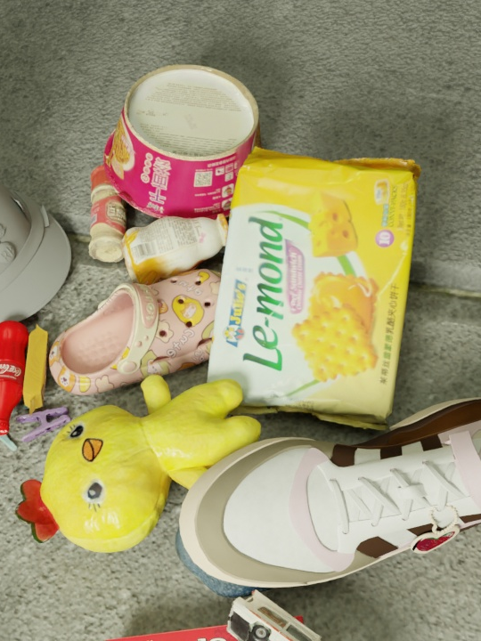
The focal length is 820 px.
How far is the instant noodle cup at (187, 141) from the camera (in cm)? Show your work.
Opposite edges: (214, 68), (150, 216)
Actual size ~ 16.8 cm
Size in pixels = sqrt((214 - 150)**2 + (216 - 68)**2) = 161 px
Distance = focal length * actual size / size in pixels = 820 * 16.8 / 161 = 85.6 cm
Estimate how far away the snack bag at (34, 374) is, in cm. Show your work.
Opposite edges: (40, 327), (31, 412)
Actual size ~ 8.3 cm
Size in pixels = sqrt((40 - 31)**2 + (412 - 327)**2) = 85 px
Distance = focal length * actual size / size in pixels = 820 * 8.3 / 85 = 80.1 cm
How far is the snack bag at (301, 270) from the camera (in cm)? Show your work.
Opposite edges: (358, 158), (322, 420)
Actual size ~ 23.3 cm
Size in pixels = sqrt((358 - 322)**2 + (420 - 158)**2) = 264 px
Distance = focal length * actual size / size in pixels = 820 * 23.3 / 264 = 72.4 cm
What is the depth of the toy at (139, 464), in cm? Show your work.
Opposite edges: (38, 542), (224, 379)
Actual size ~ 20.5 cm
Size in pixels = sqrt((224 - 38)**2 + (542 - 379)**2) = 247 px
Distance = focal length * actual size / size in pixels = 820 * 20.5 / 247 = 68.1 cm
